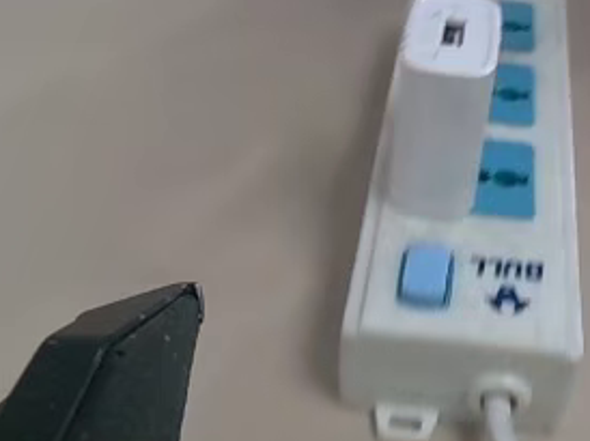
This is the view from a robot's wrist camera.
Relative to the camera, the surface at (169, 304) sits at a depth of 9.5 centimeters.
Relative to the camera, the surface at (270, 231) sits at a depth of 25.7 centimeters.
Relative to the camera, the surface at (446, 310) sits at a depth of 19.9 centimeters.
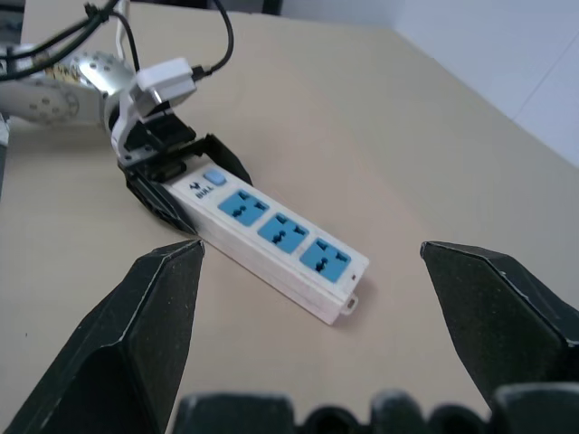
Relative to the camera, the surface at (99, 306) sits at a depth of 6.4 centimeters.
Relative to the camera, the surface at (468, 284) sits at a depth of 8.1 centimeters.
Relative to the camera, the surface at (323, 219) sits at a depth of 36.0 centimeters.
